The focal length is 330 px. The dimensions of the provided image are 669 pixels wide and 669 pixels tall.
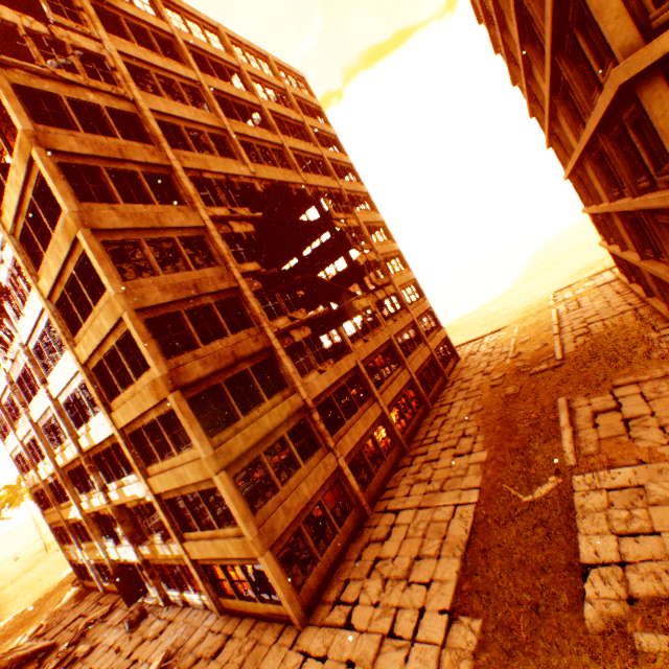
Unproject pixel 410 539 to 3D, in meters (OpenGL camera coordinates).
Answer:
(2.72, -7.36, -11.98)

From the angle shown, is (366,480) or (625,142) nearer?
(625,142)

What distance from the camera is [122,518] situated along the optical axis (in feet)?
54.3

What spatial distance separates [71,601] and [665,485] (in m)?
36.0

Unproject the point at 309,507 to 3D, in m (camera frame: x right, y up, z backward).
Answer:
(-0.95, -6.69, -12.93)

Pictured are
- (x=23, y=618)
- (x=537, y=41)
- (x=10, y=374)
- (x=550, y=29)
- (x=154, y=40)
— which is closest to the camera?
(x=550, y=29)

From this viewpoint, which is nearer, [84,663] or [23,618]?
[84,663]

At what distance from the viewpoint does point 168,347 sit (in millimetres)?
20328

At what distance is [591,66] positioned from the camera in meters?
9.91

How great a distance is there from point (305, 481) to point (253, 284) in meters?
8.81

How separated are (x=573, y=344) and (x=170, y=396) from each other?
21.9 m

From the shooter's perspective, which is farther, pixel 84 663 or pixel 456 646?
pixel 84 663

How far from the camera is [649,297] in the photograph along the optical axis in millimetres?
19656

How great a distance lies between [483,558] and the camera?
978cm

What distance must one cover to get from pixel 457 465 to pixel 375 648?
7.83m

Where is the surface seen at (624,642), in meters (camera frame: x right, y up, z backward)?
(5.26, -5.59, -6.07)

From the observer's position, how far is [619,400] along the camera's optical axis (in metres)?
12.9

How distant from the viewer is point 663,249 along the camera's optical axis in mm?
11727

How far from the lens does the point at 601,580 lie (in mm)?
7195

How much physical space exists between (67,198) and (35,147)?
1830 mm

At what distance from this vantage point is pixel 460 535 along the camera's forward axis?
1097 centimetres

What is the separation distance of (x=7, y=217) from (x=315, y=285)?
55.5 feet

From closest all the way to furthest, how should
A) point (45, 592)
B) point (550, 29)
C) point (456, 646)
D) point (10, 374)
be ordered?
point (456, 646)
point (550, 29)
point (10, 374)
point (45, 592)
